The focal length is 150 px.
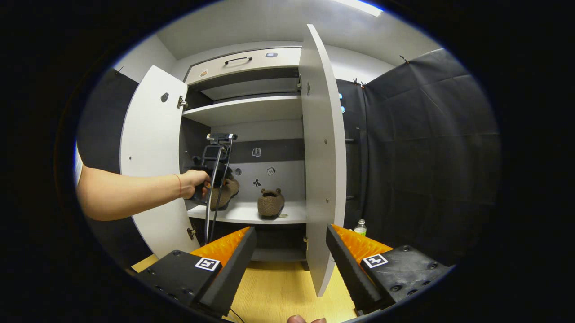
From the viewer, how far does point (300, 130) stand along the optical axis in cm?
72.0

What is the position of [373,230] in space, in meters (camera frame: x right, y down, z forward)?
(0.748, 0.654, 0.982)

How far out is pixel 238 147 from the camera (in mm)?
719

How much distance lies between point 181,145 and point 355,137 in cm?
120.2

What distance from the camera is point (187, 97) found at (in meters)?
0.435

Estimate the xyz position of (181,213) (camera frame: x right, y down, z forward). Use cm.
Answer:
(-39.8, 20.3, 39.4)

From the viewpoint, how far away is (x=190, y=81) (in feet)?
1.325

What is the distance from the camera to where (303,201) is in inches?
25.07

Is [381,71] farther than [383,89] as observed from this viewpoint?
Yes

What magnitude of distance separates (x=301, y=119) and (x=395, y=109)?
742 millimetres

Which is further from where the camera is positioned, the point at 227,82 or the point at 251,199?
the point at 251,199

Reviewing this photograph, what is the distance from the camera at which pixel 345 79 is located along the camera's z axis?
1.118 metres

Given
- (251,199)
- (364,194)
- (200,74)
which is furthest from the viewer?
(364,194)

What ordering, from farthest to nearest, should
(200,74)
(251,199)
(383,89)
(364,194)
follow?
(364,194) → (383,89) → (251,199) → (200,74)

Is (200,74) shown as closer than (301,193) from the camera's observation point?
Yes

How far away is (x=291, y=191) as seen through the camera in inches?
28.55

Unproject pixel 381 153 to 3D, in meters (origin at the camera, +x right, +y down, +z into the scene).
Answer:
(0.739, -0.107, 0.975)

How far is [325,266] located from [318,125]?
294 mm

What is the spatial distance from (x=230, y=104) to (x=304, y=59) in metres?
0.311

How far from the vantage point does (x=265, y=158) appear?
722mm

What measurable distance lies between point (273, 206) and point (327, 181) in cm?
29.2

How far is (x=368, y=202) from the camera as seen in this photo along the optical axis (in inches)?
43.26

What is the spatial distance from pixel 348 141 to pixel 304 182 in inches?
25.43
